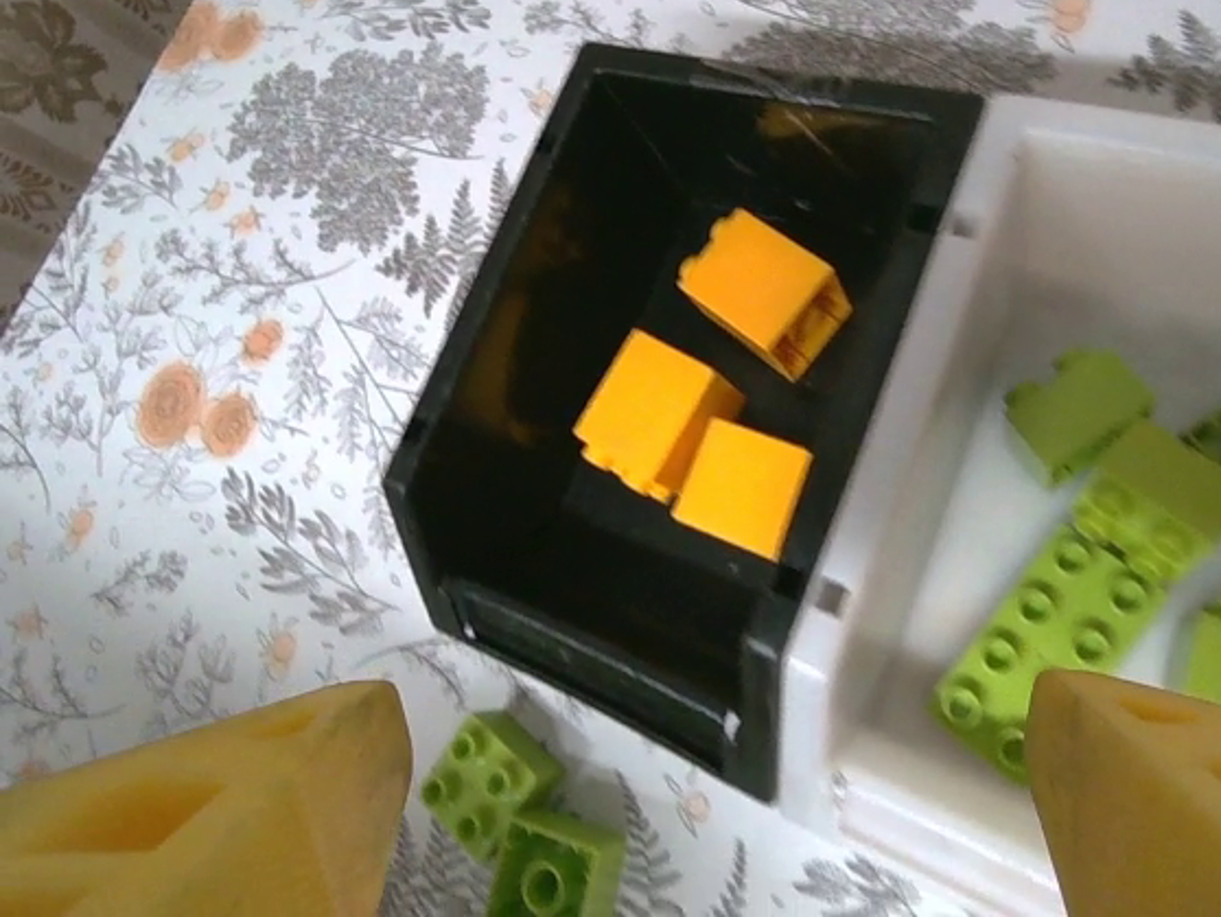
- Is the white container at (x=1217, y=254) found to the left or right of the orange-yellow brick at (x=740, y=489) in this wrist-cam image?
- Right
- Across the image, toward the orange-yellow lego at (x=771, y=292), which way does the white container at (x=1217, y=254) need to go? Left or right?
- Left
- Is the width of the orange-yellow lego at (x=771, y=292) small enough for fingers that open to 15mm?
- No
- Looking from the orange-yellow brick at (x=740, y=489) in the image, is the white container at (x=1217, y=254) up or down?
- Up
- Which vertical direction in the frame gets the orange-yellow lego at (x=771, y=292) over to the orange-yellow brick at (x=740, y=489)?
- Down
